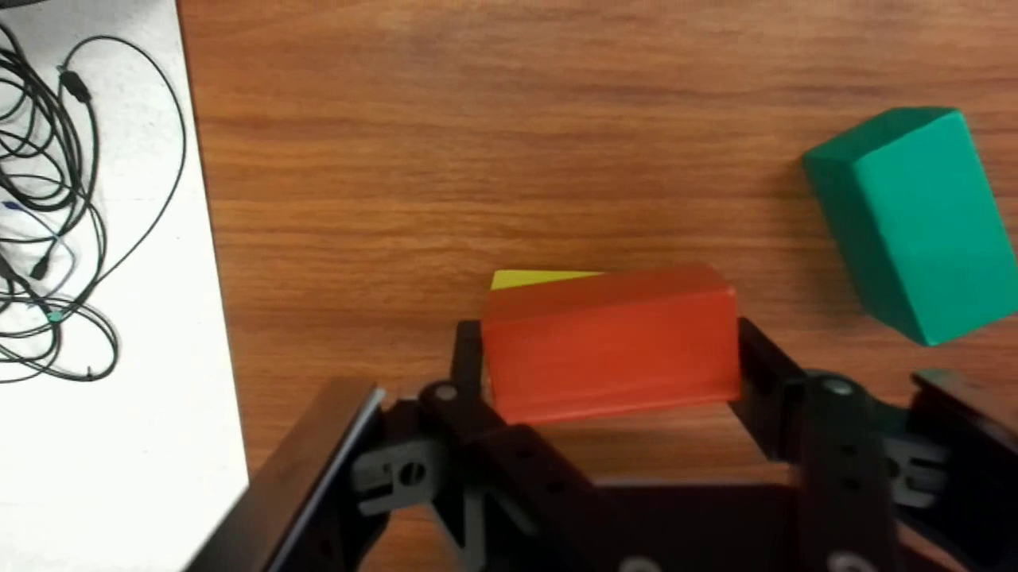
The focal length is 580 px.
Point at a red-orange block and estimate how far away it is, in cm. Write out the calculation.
Pixel: (611, 349)
Edges: (477, 348), (738, 340)
Size in pixels = √((738 - 477)² + (348 - 340)²) = 261 px
Real size ≈ 6.2 cm
Distance from the camera = focal length × real size / size in pixels = 580 × 6.2 / 261 = 13.8 cm
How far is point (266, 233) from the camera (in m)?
0.20
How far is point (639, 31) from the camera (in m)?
0.17
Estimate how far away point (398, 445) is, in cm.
11.2
